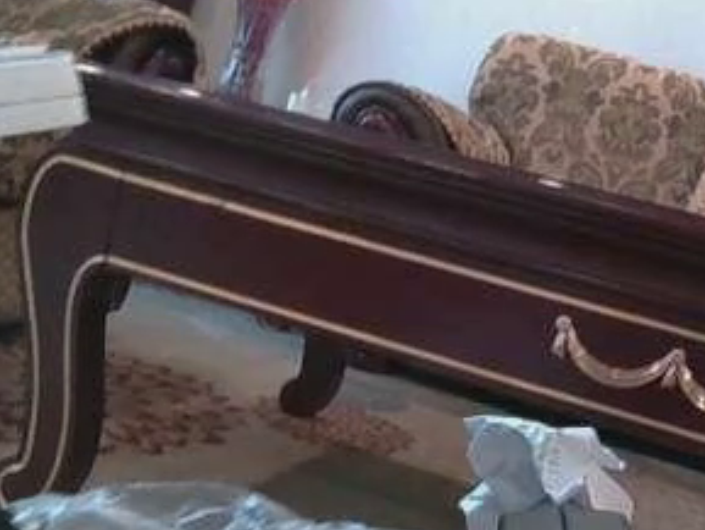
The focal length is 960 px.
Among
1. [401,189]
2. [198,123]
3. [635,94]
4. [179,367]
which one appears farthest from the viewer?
[635,94]

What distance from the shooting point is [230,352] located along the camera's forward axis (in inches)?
85.02

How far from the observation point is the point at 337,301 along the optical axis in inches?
39.03

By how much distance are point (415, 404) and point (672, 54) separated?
1.529 metres

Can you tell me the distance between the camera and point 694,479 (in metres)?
1.907

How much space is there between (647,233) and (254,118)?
1.324 ft

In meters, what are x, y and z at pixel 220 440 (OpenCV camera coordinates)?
(-0.204, 0.281, 1.563)

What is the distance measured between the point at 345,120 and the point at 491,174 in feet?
4.652

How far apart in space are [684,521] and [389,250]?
3.241ft

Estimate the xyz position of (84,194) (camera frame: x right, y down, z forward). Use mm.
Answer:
(-285, -75, 1099)

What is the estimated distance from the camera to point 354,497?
1425 millimetres

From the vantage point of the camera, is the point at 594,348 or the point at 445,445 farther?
the point at 445,445

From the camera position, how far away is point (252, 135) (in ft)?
3.281

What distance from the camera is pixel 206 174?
1.038 meters

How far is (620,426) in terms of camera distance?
889mm

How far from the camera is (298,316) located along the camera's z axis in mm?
1006

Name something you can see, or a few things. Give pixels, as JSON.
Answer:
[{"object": "crumpled white tissue", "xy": [545, 479]}]

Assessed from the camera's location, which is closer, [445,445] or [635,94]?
[445,445]
